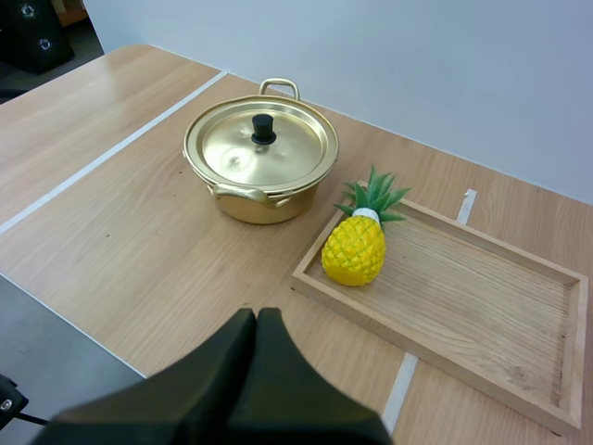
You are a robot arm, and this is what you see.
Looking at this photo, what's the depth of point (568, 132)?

About 42.2 cm.

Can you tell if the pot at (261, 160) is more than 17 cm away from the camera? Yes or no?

Yes.

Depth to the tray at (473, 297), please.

About 36.4 cm.

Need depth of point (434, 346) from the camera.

About 31.5 cm.

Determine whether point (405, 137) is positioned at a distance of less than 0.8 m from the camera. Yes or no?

Yes.

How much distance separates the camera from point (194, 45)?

About 63.3 cm.

